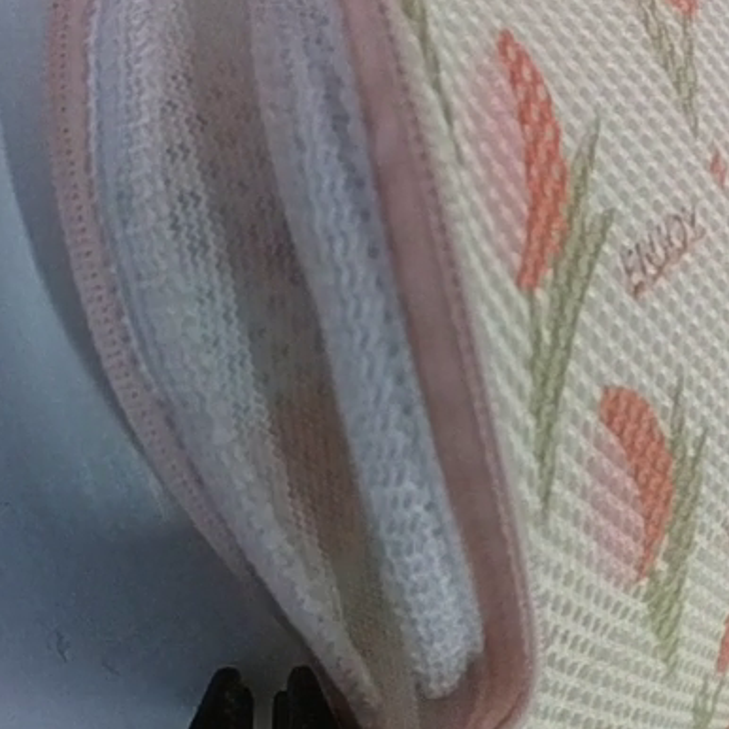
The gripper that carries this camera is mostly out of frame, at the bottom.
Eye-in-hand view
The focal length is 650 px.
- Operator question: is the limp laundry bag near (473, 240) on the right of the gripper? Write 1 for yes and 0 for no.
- 1
